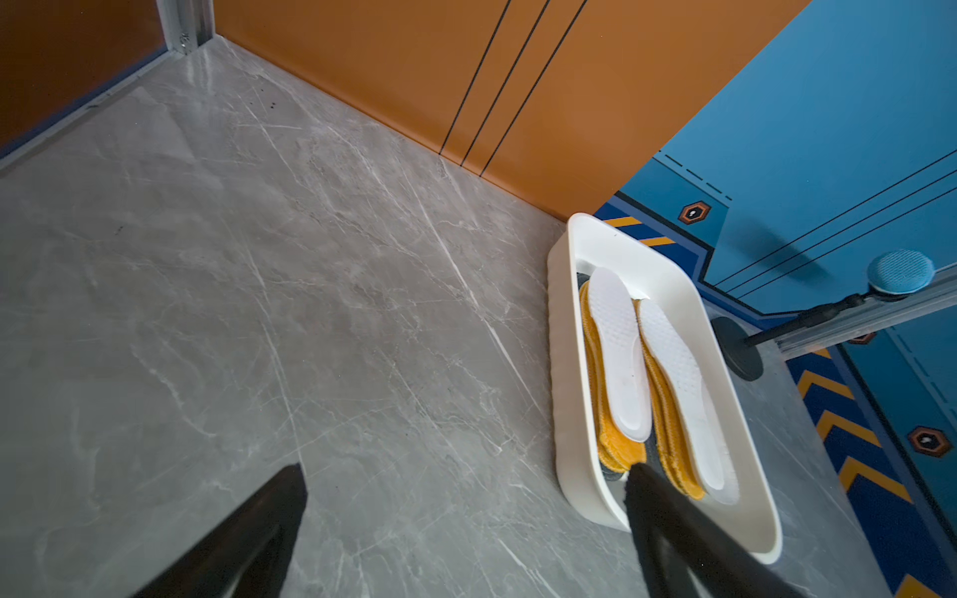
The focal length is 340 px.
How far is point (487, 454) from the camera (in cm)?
31.0
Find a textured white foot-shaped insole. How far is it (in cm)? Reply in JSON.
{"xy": [609, 300], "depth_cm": 43.3}
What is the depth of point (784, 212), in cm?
53.2
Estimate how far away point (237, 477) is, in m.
0.23
